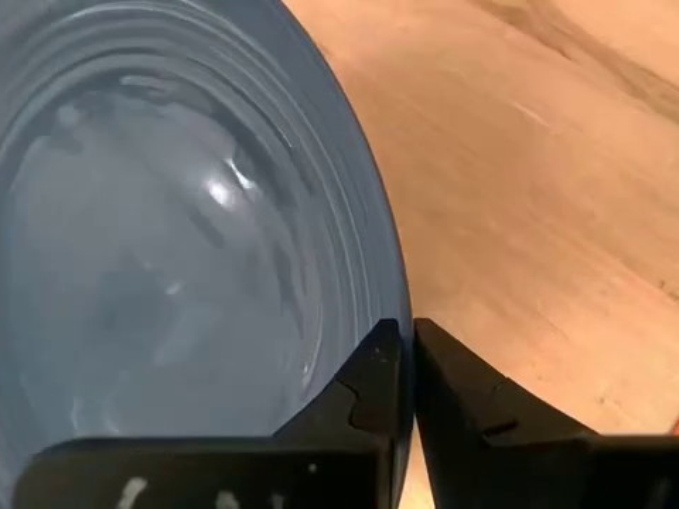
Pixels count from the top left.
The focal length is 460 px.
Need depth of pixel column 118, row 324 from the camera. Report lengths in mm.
159mm

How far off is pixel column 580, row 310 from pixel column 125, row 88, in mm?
177mm

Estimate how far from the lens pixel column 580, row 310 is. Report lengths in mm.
173mm

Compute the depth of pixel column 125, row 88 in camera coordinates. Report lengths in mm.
143mm

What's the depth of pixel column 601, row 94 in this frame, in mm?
158mm

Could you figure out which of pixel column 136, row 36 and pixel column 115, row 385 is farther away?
pixel column 115, row 385

